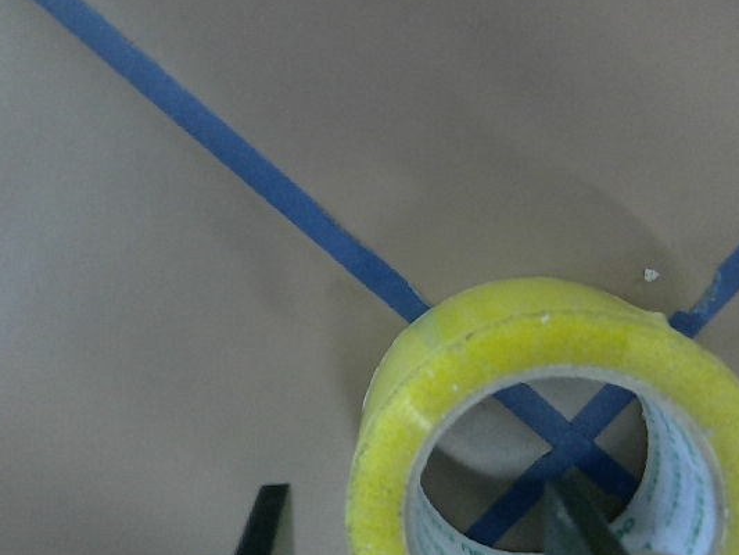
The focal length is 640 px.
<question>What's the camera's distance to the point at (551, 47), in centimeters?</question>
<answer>It's 19.2 centimeters away.</answer>
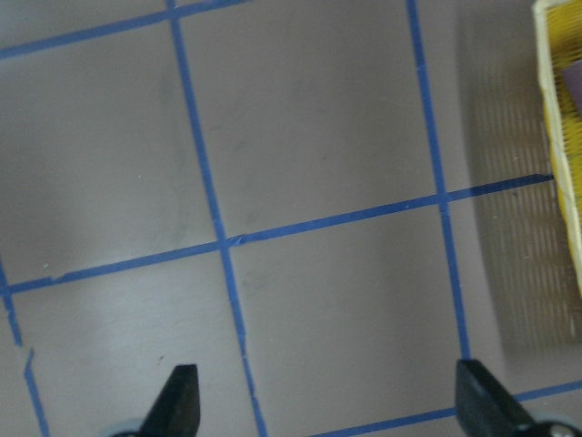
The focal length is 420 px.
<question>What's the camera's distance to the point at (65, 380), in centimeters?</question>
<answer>It's 47.4 centimeters away.</answer>
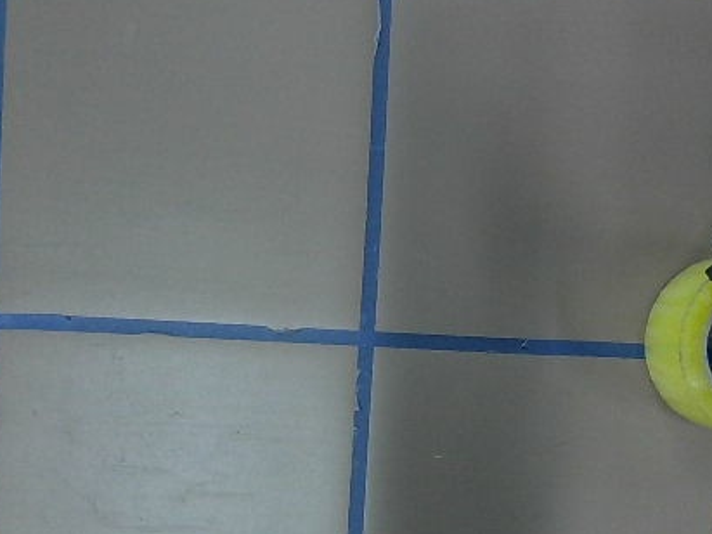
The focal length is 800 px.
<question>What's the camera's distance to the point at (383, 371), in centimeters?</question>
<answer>It's 51.4 centimeters away.</answer>
